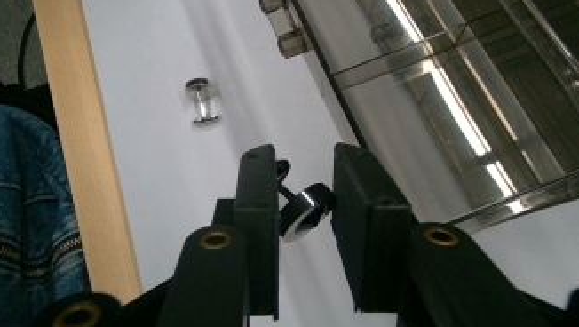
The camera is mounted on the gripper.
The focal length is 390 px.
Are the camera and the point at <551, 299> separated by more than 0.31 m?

no

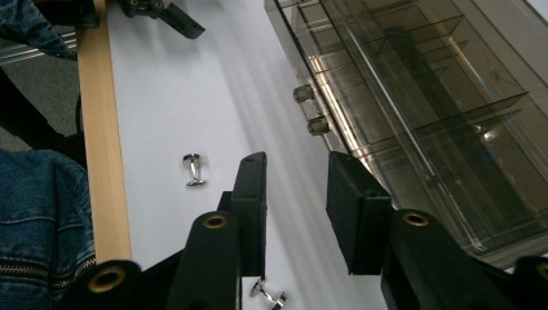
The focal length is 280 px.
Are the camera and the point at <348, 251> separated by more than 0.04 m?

yes

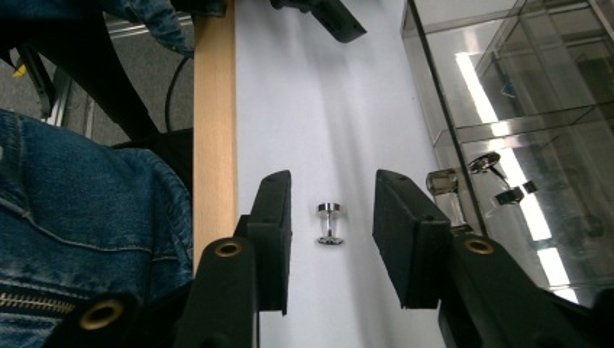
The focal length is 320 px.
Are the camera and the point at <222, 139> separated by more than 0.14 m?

yes

